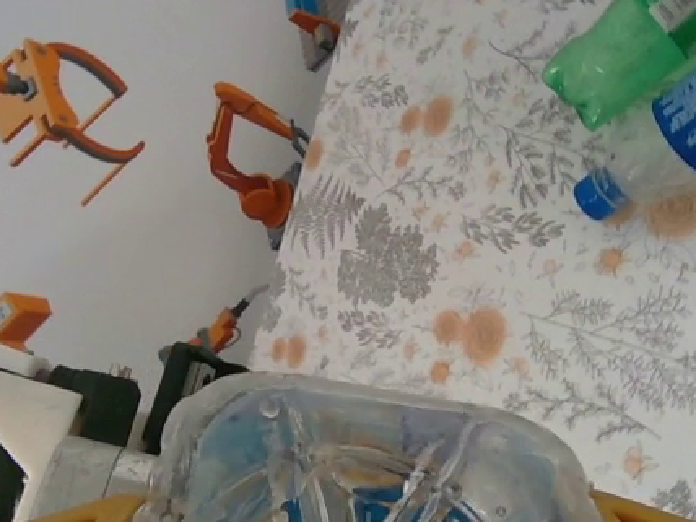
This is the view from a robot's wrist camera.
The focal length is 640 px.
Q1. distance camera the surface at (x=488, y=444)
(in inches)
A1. 3.3

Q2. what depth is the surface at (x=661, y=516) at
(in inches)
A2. 3.1

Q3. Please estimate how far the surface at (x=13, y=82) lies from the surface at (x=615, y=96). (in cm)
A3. 60.4

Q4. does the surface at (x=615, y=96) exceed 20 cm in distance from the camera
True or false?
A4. True

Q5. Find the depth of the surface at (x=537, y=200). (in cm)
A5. 49.5

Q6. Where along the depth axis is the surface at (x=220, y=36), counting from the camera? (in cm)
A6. 79.6

